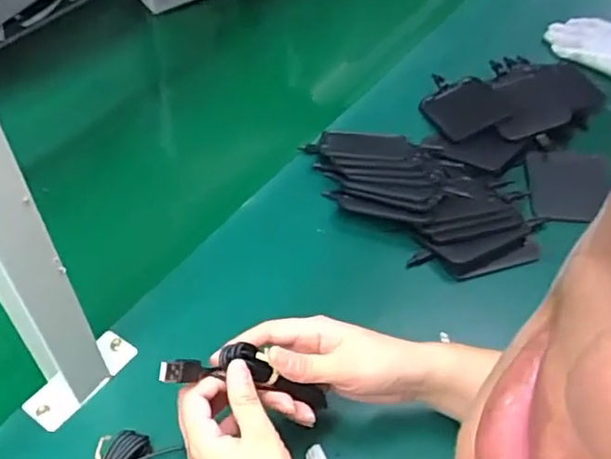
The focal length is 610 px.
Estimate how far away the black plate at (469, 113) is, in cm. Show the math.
Edge pixels: (432, 125), (497, 91)
Physical span ≈ 8.9 cm
Span in pixels = √((497 − 432)² + (125 − 91)²) = 73 px
Distance = focal length × physical span / span in pixels = 610 × 8.9 / 73 = 74.4 cm
